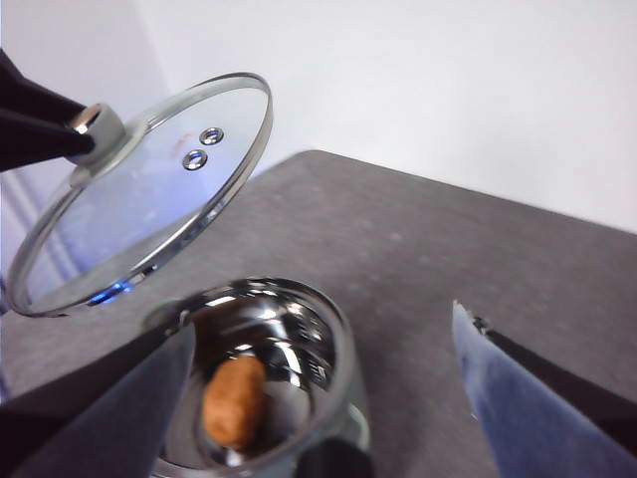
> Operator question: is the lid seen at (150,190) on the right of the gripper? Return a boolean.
False
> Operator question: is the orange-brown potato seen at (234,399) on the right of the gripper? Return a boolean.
False
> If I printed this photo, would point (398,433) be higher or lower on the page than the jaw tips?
Lower.
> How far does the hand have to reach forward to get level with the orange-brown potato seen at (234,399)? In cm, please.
23.5cm.
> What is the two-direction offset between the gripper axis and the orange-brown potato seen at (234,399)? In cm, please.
8.9cm left / 23.2cm down.
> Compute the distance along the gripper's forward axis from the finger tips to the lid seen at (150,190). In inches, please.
6.2in.
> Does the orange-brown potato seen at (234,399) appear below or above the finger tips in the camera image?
Below.
